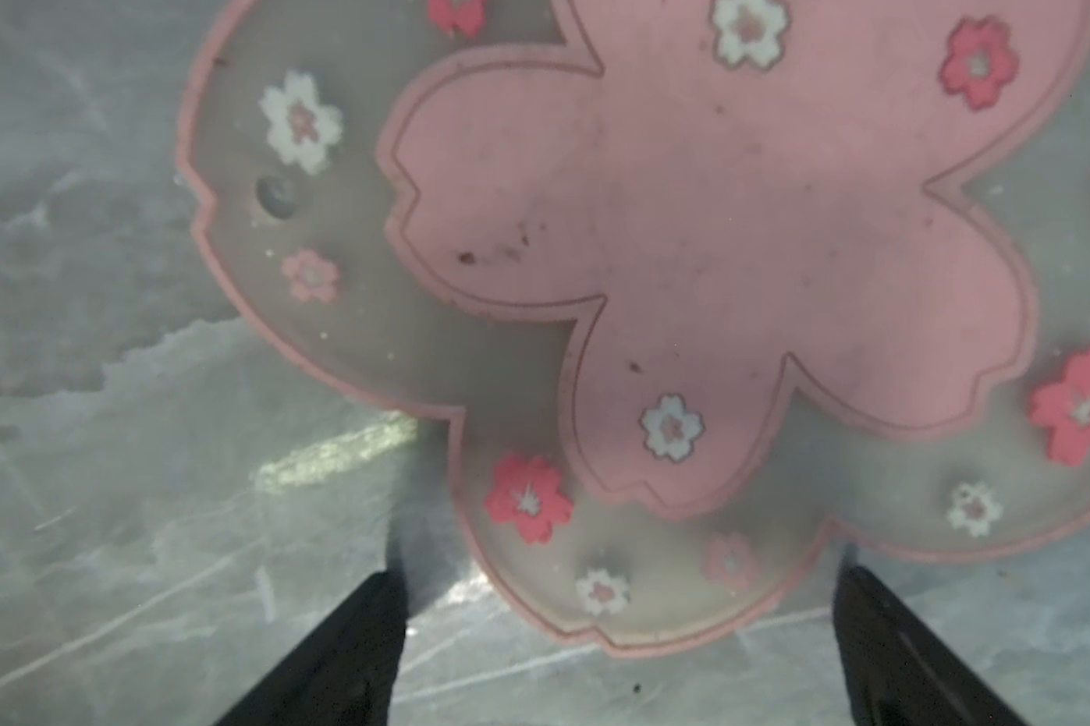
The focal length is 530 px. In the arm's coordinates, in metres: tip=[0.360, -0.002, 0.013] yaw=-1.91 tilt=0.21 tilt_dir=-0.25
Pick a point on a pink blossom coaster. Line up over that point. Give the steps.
Pink blossom coaster: pixel (660, 143)
Spot straight below the gripper: (613, 587)
Error right in the picture ≈ 0.007 m
Error up in the picture ≈ 0.073 m
Picture right, in the arm's axes = (cos(yaw), sin(yaw)) = (cos(-1.91), sin(-1.91)) = (-0.333, -0.943)
Picture up, in the arm's axes = (-sin(yaw), cos(yaw)) = (0.943, -0.333)
Move = error right · picture right + error up · picture up = 0.007 · (-0.333, -0.943) + 0.073 · (0.943, -0.333) = (0.067, -0.031) m
Target = tip + move = (0.360, -0.002) + (0.067, -0.031) = (0.427, -0.033) m
Length of the move = √(0.067² + (-0.031)²) = 0.074 m
Lined up to begin with (within 0.02 m)? 0.074 ≥ 0.02, so no
